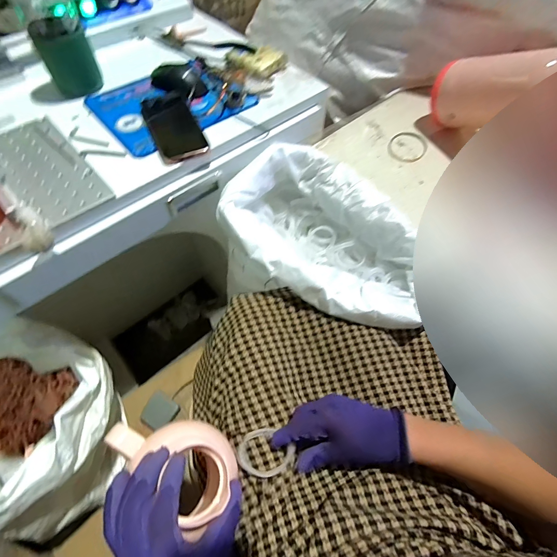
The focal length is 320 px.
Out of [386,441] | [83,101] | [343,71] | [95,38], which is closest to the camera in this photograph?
[386,441]

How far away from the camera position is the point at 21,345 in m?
0.60

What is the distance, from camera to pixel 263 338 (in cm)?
49.6

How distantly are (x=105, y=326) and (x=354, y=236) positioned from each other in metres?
0.75

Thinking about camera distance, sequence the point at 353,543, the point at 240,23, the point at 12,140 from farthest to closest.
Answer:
the point at 240,23 → the point at 12,140 → the point at 353,543

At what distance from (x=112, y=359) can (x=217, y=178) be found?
2.183 feet

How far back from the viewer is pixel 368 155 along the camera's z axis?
2.360 ft

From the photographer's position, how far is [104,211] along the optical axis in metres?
0.47

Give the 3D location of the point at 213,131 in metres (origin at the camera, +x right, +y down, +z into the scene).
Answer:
(-0.107, -0.241, 0.525)

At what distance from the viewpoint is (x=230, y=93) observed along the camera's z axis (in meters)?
0.57

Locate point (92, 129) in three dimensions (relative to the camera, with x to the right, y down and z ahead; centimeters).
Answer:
(-30.9, -24.7, 53.2)

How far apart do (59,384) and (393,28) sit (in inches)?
48.79

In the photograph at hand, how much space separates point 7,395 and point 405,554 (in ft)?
3.23

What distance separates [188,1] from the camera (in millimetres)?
721

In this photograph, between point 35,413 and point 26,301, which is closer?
point 26,301

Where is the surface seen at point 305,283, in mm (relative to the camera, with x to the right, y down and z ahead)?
(41, 8, 497)

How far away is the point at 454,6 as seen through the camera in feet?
2.28

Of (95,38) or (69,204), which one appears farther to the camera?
(95,38)

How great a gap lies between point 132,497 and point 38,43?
0.68m

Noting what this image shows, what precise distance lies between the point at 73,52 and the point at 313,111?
43.5cm

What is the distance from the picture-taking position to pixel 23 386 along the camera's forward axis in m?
0.84

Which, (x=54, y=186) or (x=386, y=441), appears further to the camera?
(x=54, y=186)

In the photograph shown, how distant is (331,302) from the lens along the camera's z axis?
50.3 centimetres
